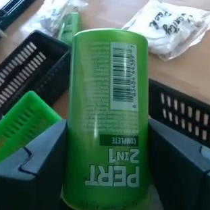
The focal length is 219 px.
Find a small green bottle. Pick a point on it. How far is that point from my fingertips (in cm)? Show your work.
Where the fingertips would meet: at (108, 126), depth ≈ 10.9 cm
Small green bottle: at (108, 112), depth ≈ 9.0 cm
Forward = object depth - fingertip depth = 9.0 - 10.9 = -1.9 cm
Right of the fingertips ≈ -0.2 cm
Down from the fingertips ≈ -0.9 cm
Straight-line distance = √(forward² + right² + down²) = √((-1.9)² + (-0.2)² + (-0.9)²) = 2.1 cm
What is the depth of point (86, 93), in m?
0.094
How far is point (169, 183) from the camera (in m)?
0.077
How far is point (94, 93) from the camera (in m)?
0.093
